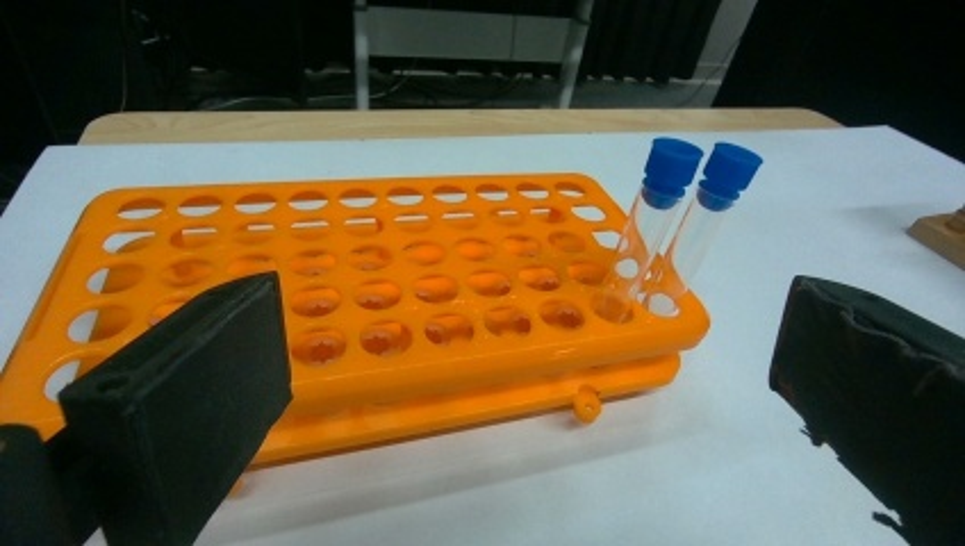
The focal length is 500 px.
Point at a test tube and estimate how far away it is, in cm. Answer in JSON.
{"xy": [674, 153], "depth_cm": 15.4}
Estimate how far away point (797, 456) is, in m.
0.215
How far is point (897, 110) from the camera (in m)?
1.015
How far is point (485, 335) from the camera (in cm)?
17.9
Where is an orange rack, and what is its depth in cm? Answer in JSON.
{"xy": [440, 269], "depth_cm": 20.3}
